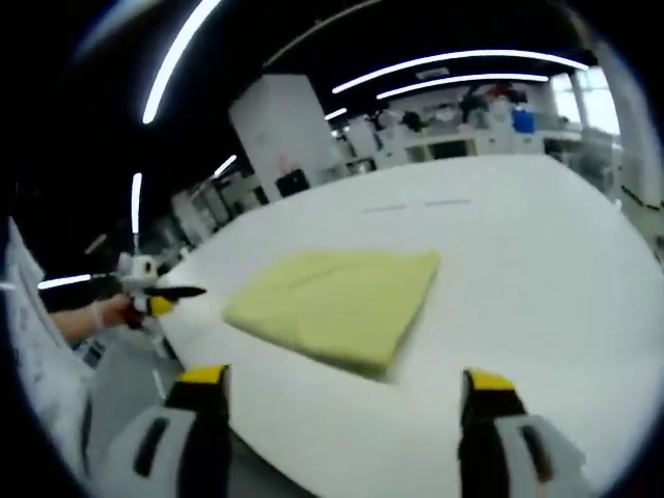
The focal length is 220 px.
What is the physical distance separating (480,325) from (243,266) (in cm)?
61.6

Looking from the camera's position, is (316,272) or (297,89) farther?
(297,89)

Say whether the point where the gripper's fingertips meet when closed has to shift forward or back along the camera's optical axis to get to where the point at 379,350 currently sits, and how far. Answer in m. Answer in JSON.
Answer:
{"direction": "forward", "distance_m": 0.082}

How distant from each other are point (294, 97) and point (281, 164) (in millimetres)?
1172

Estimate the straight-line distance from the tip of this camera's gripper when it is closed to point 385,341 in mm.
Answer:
96

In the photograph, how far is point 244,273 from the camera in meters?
0.558

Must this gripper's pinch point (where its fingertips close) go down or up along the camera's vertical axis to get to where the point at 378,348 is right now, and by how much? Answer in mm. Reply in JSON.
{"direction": "down", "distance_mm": 27}

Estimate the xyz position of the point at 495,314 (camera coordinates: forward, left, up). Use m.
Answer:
(0.191, -0.167, -0.050)

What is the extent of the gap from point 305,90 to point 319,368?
381.3cm

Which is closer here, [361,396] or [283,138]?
[361,396]

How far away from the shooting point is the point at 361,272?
0.348 meters

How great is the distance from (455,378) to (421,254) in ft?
0.674

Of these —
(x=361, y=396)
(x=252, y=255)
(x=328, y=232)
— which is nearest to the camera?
(x=361, y=396)

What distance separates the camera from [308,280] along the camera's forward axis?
38.7 centimetres

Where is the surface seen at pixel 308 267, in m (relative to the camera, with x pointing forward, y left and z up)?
(0.432, 0.067, 0.003)

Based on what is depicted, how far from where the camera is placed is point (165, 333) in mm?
450

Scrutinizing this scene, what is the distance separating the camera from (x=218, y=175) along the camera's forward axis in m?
4.904

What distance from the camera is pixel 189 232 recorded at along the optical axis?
185.75 inches

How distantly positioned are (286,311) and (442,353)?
23.6cm

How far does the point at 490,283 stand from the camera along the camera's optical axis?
0.748 ft

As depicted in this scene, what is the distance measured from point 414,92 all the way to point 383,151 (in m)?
3.989

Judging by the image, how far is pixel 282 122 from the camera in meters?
2.446

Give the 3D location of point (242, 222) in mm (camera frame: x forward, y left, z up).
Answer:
(1395, 705, 325)

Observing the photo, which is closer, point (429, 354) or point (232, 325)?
point (429, 354)

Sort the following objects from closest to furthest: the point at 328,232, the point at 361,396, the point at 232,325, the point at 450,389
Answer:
the point at 450,389 → the point at 361,396 → the point at 232,325 → the point at 328,232

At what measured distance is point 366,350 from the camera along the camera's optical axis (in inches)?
8.58

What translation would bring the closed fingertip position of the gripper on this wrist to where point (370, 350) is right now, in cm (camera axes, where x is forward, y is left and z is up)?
(8.8, -1.9, -3.0)
